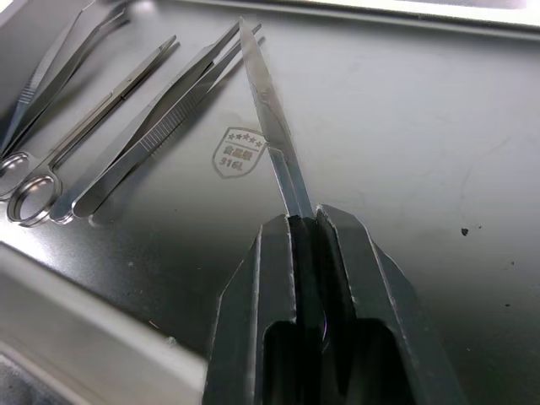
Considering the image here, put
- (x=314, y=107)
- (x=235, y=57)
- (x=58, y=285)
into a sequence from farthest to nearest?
(x=235, y=57) → (x=314, y=107) → (x=58, y=285)

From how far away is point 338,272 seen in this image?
66 mm

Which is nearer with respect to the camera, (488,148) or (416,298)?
(416,298)

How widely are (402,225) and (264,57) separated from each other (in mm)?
103

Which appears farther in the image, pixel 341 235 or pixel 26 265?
pixel 26 265

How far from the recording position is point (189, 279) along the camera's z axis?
0.359ft

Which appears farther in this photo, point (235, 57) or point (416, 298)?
point (235, 57)

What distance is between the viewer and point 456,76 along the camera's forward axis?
132 millimetres

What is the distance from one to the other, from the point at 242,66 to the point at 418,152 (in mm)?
90

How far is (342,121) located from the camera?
5.19 inches

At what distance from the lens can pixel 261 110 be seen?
0.14m

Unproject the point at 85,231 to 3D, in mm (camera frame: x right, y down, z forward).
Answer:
(-72, 12, 126)

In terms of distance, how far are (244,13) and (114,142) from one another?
3.91 inches

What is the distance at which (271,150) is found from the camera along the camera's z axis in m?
0.13

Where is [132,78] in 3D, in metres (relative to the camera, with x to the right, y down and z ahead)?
(-0.072, -0.063, 0.170)

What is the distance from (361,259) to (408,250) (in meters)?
0.04

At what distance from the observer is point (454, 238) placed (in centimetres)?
10.2

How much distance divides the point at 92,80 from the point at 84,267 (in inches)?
4.58

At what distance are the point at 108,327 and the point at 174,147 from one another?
74mm

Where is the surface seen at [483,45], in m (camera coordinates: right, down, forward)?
(0.087, -0.063, 0.134)

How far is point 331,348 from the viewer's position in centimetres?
6.6

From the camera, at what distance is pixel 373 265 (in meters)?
0.07

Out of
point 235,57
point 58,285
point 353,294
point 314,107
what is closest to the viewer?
point 353,294
